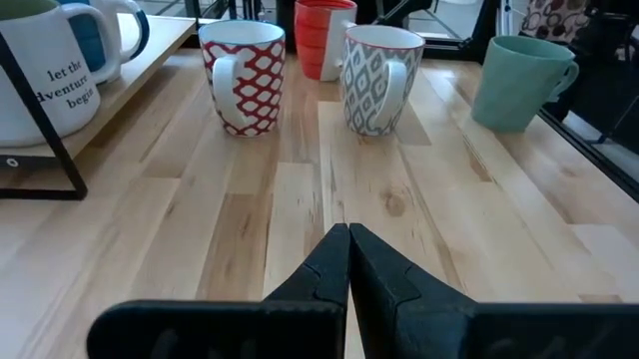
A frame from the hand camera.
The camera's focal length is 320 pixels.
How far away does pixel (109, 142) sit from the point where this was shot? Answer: approximately 33.7 cm
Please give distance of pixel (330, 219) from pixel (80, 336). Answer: approximately 18.1 cm
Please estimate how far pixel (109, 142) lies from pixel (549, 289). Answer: approximately 42.1 cm
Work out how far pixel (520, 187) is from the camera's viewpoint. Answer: approximately 32.6 cm
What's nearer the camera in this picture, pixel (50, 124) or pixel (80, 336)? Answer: pixel (80, 336)
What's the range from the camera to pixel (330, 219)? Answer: approximately 27.3 cm
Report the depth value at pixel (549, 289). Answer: approximately 23.4 cm
